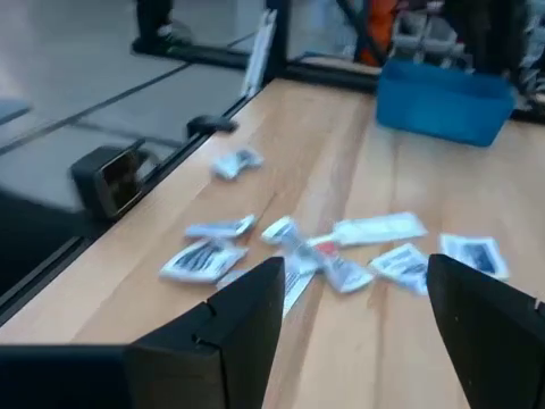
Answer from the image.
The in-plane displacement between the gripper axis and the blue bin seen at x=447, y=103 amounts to six inches right and zero inches up.
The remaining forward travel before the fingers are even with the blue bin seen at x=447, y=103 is sixteen inches.
